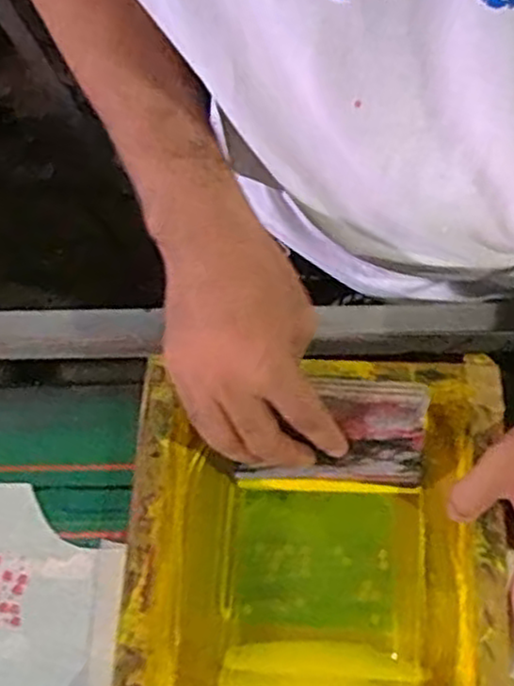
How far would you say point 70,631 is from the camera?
520 mm

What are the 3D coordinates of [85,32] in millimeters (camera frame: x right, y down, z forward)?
(-94, -171, 404)

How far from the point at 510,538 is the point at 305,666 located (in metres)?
0.16

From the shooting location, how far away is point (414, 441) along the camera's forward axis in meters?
0.45

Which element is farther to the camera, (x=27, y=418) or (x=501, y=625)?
(x=27, y=418)

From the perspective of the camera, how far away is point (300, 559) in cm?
51.2

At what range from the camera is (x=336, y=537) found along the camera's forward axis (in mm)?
512

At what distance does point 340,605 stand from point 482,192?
0.984 feet

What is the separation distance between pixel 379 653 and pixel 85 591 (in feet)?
0.67

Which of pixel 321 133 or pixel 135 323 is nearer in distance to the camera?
pixel 321 133

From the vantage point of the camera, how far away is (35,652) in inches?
20.48

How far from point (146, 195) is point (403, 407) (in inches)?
7.62

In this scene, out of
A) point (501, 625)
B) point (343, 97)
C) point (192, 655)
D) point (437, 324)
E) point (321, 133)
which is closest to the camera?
point (343, 97)

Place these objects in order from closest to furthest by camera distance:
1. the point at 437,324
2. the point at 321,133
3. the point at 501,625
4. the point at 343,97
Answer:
the point at 343,97
the point at 321,133
the point at 501,625
the point at 437,324

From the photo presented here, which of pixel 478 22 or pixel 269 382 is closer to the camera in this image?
pixel 478 22

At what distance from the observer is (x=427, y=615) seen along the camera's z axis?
0.49 meters

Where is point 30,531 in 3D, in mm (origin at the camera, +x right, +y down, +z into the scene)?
(-159, 133, 541)

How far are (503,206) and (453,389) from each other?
16.4 cm

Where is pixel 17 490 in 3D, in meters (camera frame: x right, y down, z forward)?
(-0.171, 0.105, 0.551)

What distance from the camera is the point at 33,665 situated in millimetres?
518

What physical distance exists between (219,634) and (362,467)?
0.15 metres

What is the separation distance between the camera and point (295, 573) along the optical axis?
0.51m

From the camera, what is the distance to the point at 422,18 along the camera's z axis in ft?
0.85
